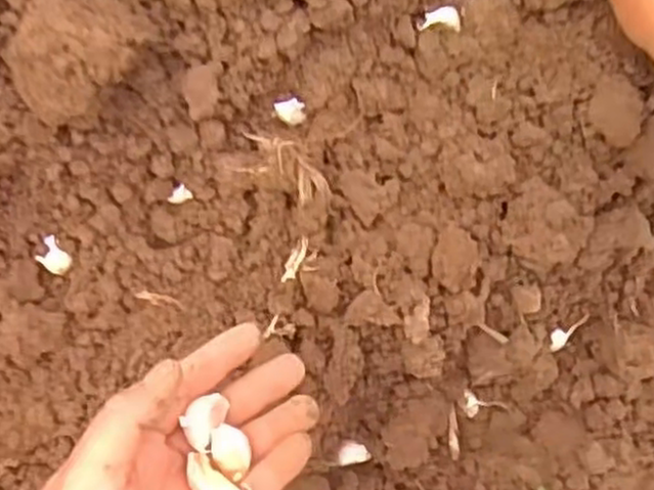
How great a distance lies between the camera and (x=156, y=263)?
0.46 metres

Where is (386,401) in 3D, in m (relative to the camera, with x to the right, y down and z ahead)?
(0.038, 0.100, 0.496)

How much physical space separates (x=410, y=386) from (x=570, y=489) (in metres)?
0.12

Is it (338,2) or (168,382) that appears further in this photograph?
(338,2)

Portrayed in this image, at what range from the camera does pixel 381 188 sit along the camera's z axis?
1.494 ft

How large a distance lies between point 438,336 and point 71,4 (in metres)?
0.27

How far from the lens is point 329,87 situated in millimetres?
468

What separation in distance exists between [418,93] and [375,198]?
7.7 centimetres

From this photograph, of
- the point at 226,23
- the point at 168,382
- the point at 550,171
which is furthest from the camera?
the point at 550,171

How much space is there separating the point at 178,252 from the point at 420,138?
0.16 metres

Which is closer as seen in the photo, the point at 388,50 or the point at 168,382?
the point at 168,382

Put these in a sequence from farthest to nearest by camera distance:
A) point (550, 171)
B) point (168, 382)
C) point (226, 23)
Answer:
point (550, 171) → point (226, 23) → point (168, 382)

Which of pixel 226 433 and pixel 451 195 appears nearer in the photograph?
pixel 226 433

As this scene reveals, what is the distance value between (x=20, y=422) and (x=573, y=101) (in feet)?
1.21

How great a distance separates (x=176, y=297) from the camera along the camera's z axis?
462 mm

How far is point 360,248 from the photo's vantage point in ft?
1.47

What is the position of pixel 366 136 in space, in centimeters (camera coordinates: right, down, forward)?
(2.4, -6.5, 47.2)

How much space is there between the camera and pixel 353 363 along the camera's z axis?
437 mm

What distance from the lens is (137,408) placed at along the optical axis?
30.0 centimetres

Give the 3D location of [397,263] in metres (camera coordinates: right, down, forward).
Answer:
(0.040, 0.011, 0.445)

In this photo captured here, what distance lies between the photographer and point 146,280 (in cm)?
46.2

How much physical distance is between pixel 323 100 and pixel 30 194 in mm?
181

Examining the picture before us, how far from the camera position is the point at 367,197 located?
18.04 inches
